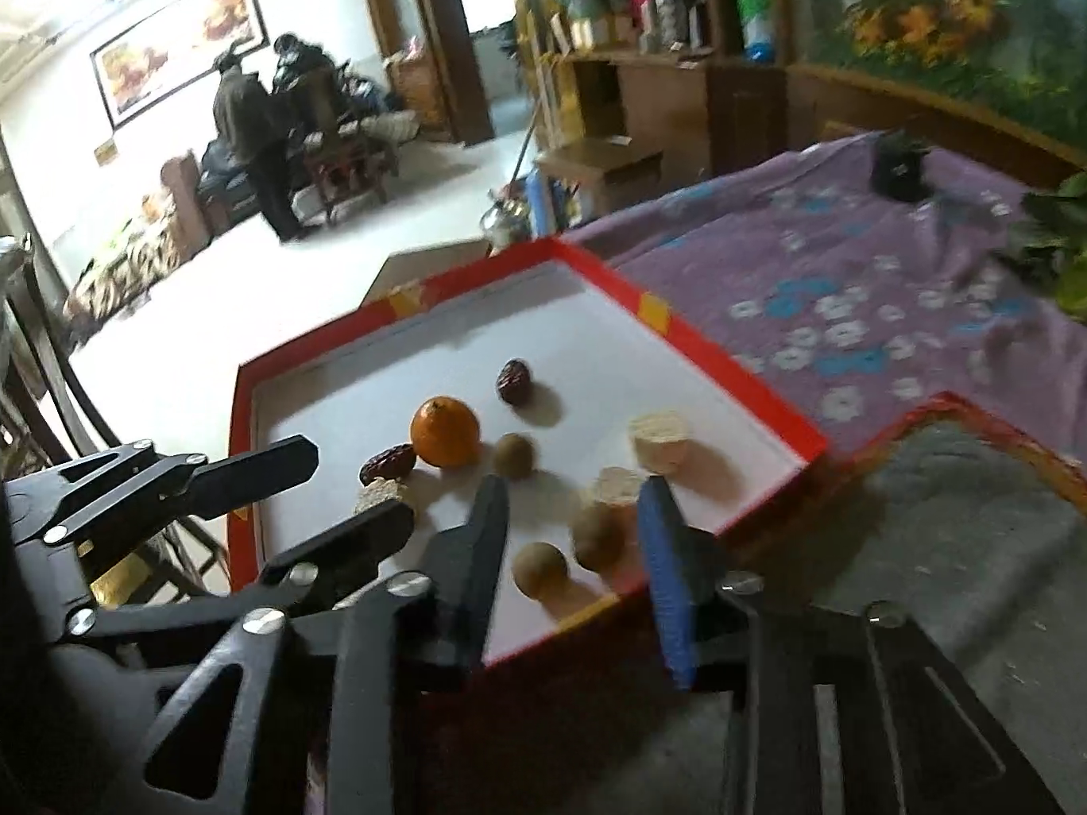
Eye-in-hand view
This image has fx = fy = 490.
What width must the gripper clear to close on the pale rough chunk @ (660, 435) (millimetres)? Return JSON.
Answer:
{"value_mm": 26}
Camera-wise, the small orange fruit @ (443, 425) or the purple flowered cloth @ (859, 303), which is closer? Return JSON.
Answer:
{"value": "small orange fruit"}
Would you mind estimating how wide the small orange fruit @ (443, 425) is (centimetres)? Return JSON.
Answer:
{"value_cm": 3.3}
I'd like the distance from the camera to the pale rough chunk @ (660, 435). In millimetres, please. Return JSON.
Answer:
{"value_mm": 216}
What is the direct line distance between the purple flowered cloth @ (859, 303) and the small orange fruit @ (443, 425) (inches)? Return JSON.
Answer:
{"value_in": 10.9}
